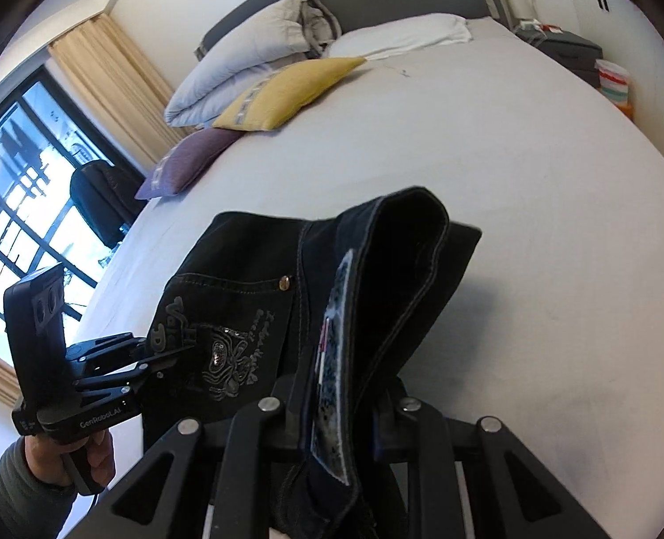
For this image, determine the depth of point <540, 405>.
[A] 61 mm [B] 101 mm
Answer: [B] 101 mm
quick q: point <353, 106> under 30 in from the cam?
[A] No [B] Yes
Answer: [B] Yes
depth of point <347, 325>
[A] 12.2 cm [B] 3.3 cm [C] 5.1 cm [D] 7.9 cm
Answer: [D] 7.9 cm
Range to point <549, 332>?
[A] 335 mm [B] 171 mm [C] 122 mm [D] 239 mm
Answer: [C] 122 mm
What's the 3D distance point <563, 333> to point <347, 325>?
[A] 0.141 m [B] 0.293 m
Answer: [A] 0.141 m
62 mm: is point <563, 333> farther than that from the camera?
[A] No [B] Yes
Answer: [B] Yes
